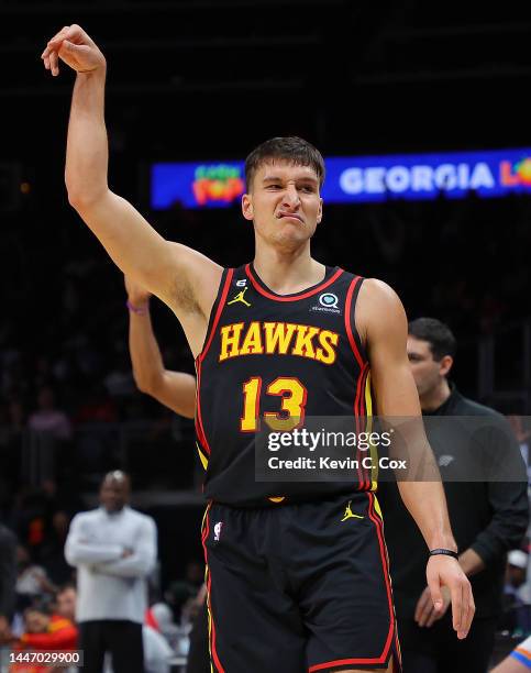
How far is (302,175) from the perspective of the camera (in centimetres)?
771

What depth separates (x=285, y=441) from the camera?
720cm

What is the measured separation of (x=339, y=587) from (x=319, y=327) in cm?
85

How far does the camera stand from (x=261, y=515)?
716cm

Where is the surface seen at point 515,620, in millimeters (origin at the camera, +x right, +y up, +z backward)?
(1273, -1449, -12750)

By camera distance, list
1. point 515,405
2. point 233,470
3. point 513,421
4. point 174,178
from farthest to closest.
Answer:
point 174,178, point 515,405, point 513,421, point 233,470

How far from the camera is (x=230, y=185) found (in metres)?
36.8

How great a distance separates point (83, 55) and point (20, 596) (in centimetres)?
1545

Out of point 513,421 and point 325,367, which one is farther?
point 513,421

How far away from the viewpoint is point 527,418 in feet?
48.4

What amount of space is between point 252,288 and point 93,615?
9.32 meters

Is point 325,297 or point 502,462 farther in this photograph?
point 502,462

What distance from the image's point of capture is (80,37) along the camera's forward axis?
7.32 m

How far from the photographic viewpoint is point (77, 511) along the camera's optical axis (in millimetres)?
25844

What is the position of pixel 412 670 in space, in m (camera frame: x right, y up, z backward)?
(0.58, -1.32, -9.89)

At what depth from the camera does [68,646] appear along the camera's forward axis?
1748cm

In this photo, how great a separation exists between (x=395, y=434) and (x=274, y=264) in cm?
72

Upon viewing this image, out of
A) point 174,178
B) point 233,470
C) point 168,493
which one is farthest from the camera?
point 174,178

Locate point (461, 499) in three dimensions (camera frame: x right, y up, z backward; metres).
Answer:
(0.82, -0.68, -10.45)

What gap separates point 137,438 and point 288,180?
18.1 meters

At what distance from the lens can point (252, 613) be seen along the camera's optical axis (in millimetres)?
7055

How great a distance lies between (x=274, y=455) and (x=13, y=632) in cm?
1232

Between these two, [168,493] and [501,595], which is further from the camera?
[168,493]
